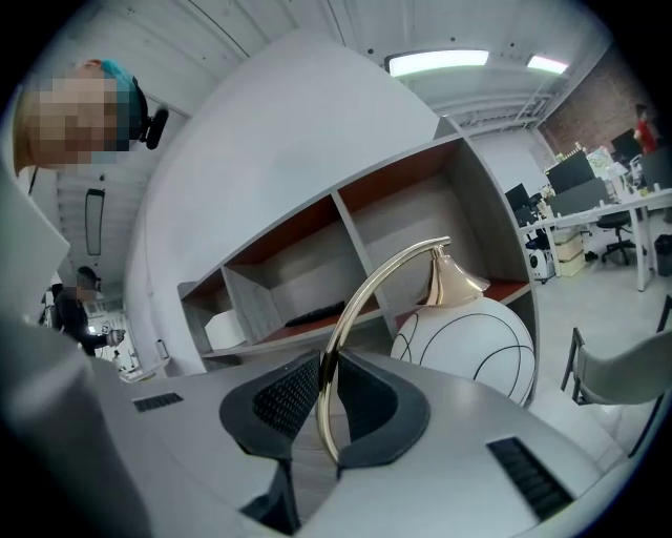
Query: Find out if the spot at (276, 347) is farther than 30 centimeters from the camera
True or false?
Result: true
Query: I need to know which is nearer the camera, the spot at (444, 166) or the spot at (260, 274).
Result: the spot at (444, 166)
Query: Identify whichever of the spot at (233, 139) and the spot at (373, 242) lies farther from the camera.
Result: the spot at (233, 139)
Query: From where the camera stands, is the spot at (343, 219) or the spot at (425, 230) closer?
Result: the spot at (343, 219)
Query: Please compute the straight-line distance between the spot at (373, 242) and the spot at (425, 230). Answer in centimeters.
Result: 12 centimeters
Query: Using depth, how far is the spot at (260, 274) from the spot at (233, 139)? Answer in centimeters.
Result: 63 centimeters
